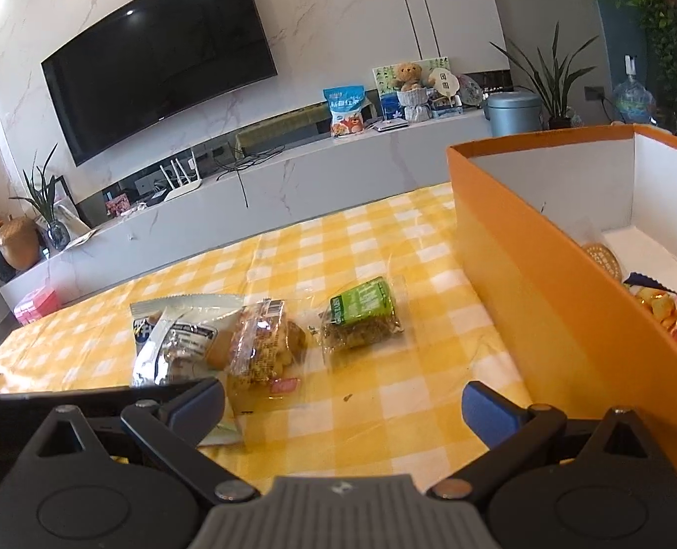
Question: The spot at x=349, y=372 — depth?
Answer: 0.23 meters

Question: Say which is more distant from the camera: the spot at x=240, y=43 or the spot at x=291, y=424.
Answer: the spot at x=240, y=43

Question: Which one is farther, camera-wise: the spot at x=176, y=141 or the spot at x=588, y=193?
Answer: the spot at x=176, y=141

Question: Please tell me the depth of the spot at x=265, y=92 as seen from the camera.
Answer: 1.57 meters

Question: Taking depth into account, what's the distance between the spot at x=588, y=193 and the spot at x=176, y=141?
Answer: 1.81 meters

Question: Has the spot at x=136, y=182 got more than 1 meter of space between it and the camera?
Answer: yes

